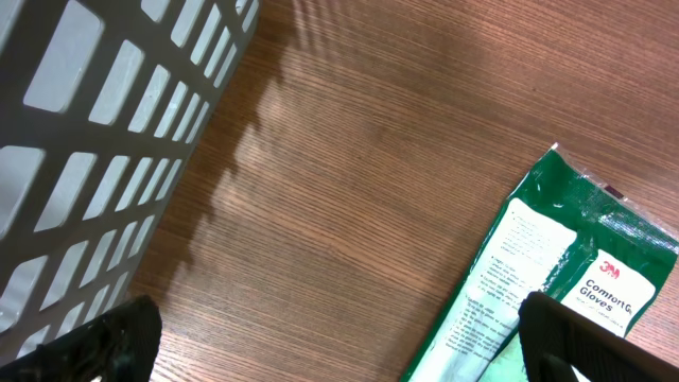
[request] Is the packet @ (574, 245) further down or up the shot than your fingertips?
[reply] up
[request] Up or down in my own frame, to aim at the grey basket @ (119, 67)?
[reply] up
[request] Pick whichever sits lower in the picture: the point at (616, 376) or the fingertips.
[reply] the point at (616, 376)
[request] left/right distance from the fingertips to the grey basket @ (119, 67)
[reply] left by 2.6 inches
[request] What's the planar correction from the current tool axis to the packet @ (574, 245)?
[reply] right by 6.6 inches, down by 2.7 inches
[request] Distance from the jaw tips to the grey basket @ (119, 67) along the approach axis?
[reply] 1.6 inches
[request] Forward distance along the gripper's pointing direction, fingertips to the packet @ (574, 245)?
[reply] 5.2 inches
